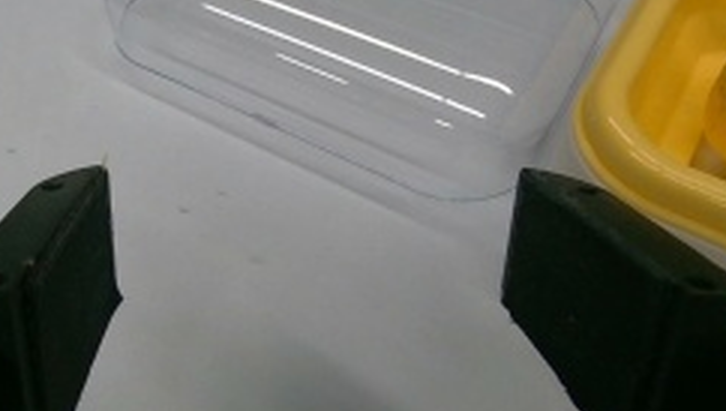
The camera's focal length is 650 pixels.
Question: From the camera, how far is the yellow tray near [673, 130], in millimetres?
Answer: 165 mm

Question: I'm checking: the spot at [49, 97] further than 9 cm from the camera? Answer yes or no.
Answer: yes

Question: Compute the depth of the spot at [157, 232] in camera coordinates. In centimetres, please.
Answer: 15.2 cm

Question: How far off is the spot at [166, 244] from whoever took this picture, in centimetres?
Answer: 15.0 cm

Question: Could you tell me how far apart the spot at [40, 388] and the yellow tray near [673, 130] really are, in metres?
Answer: 0.150 m

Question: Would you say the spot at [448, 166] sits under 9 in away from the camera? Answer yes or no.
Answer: yes

